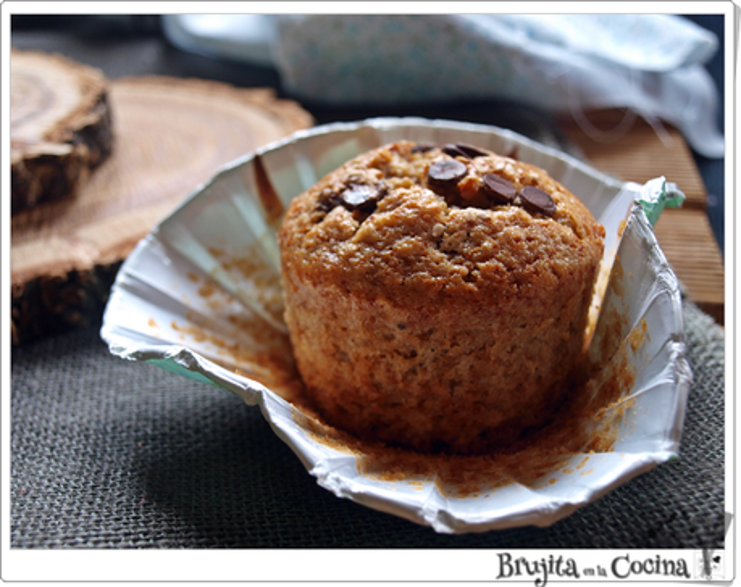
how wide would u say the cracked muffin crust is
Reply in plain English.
Probably around 61 millimetres.
